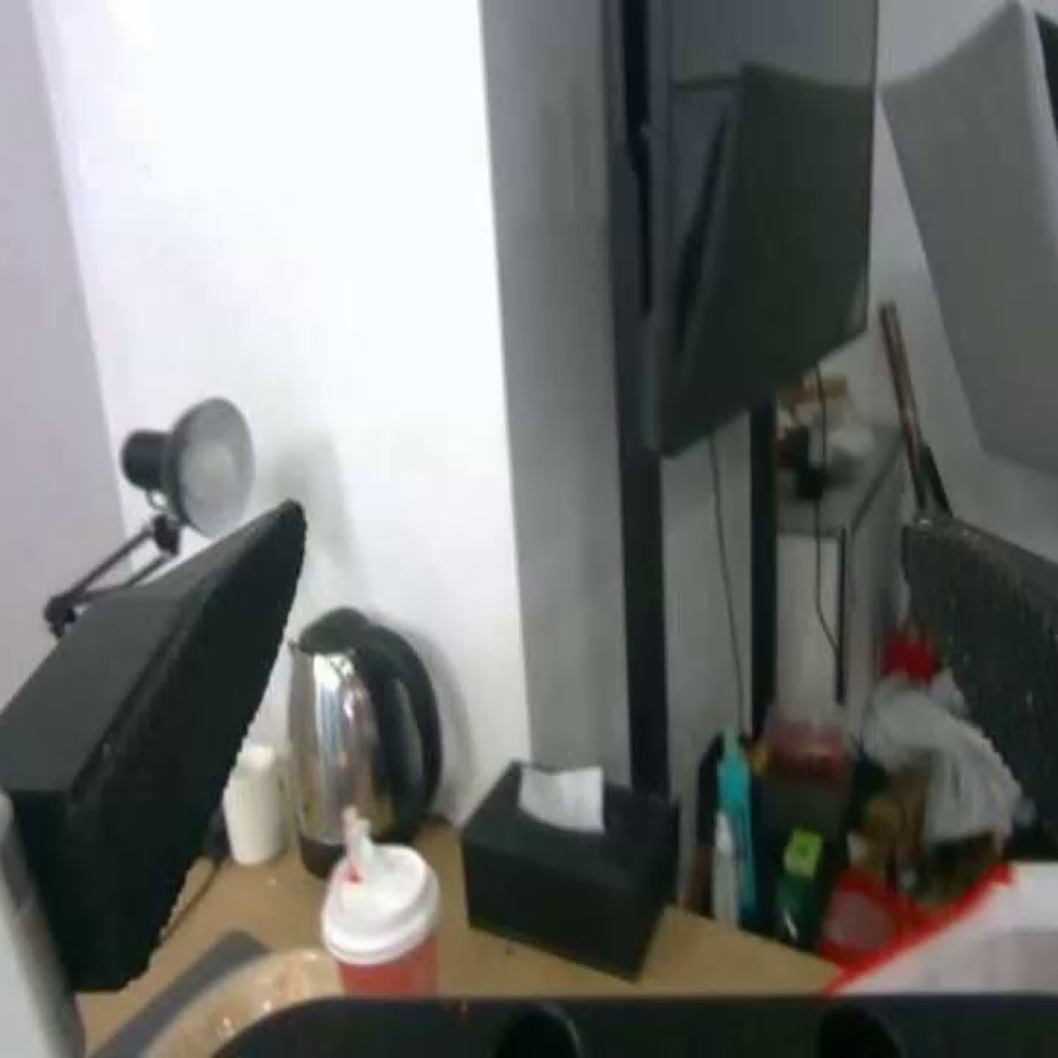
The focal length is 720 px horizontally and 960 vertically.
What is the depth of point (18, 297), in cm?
110.9
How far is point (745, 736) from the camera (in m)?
1.365
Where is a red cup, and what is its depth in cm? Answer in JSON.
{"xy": [381, 901], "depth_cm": 53.5}
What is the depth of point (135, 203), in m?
1.054
